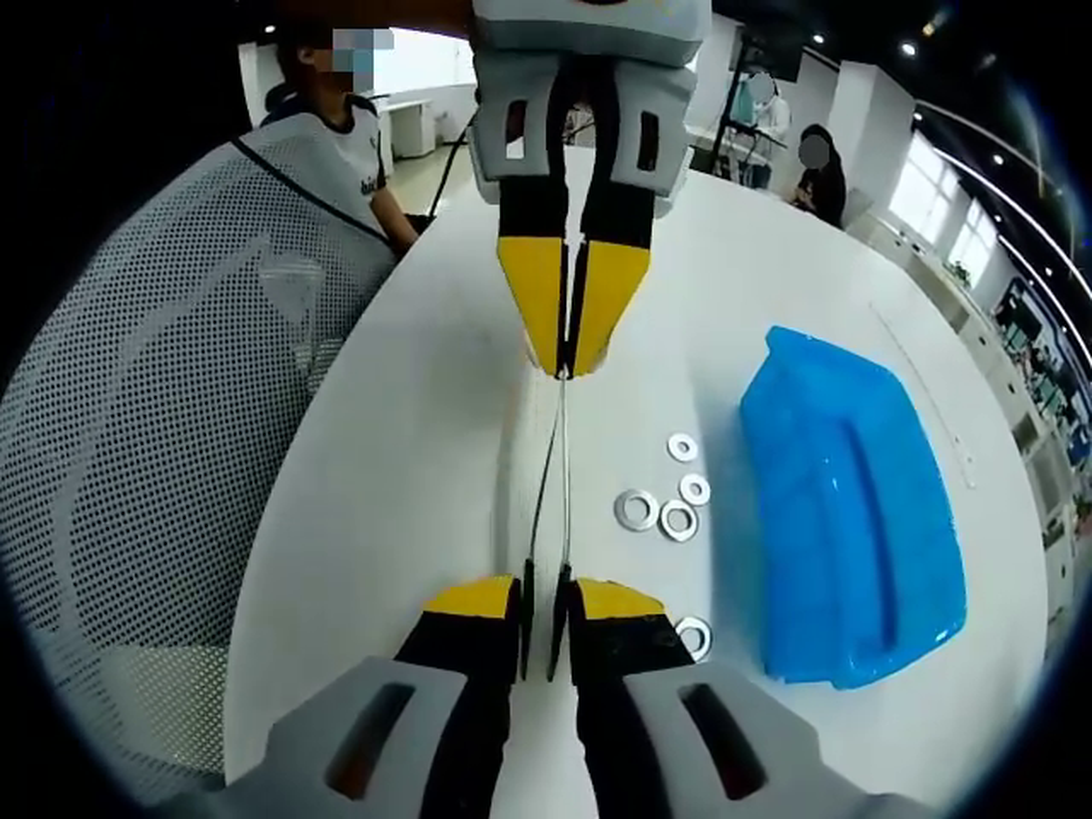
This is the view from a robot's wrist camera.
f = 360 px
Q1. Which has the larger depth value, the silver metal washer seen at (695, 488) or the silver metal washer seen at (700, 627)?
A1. the silver metal washer seen at (695, 488)

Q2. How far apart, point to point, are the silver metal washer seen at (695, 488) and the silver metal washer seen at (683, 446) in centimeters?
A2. approx. 2.4 centimetres

